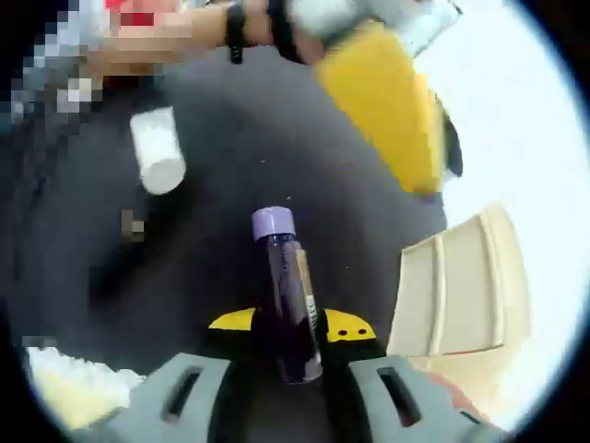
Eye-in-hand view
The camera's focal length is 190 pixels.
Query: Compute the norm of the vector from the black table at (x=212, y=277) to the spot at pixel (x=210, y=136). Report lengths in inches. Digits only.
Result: 4.8
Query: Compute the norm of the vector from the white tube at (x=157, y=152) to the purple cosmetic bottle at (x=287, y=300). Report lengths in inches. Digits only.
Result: 4.4
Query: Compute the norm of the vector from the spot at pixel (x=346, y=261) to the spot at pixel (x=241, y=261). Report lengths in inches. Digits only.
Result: 3.7
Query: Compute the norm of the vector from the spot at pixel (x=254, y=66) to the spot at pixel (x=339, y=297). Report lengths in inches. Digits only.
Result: 14.1
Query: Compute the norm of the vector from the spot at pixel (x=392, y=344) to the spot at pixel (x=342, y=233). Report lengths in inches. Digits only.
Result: 5.1
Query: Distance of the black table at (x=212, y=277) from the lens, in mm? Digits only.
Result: 113
